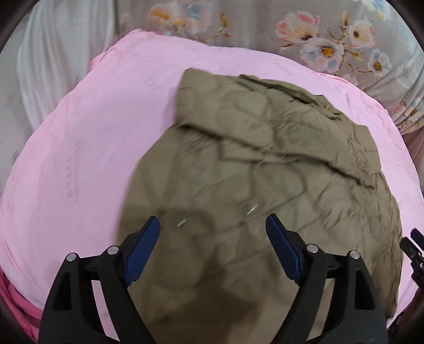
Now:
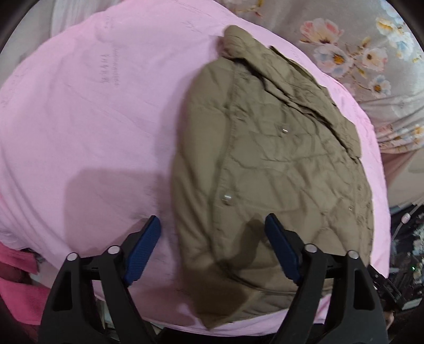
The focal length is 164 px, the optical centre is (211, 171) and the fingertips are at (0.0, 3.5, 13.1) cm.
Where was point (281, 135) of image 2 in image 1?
[245, 220]
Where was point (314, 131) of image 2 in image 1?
[301, 189]
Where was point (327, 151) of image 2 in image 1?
[321, 212]
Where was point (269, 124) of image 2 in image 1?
[226, 213]
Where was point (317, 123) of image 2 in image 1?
[306, 171]
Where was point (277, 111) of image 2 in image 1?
[240, 184]
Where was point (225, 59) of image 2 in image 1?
[173, 129]
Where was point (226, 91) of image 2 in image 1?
[163, 190]
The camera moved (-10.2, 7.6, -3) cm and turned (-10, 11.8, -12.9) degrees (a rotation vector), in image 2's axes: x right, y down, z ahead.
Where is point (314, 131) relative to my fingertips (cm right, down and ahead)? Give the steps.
In image 1: (301, 189)
Lens distortion: too large to triangulate
Estimated depth: about 21.7 cm
Right of the camera: about 16.3 cm
Down from the camera: about -6.3 cm
Offset = (right, down, depth) - fingertips = (16.3, -6.3, 21.7) - (0.0, 3.5, 13.1) = (16.3, -9.8, 8.6) cm
Would closing now pinch that exact spot? no
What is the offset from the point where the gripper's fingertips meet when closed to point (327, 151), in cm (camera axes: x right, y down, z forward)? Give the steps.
In image 1: (321, 212)
Lens distortion: too large to triangulate
Estimated depth: about 21.6 cm
Right of the camera: about 18.9 cm
Down from the camera: about -3.3 cm
Offset = (right, down, depth) - fingertips = (18.9, -3.3, 21.6) - (0.0, 3.5, 13.1) = (18.9, -6.8, 8.5) cm
Would closing now pinch that exact spot? no
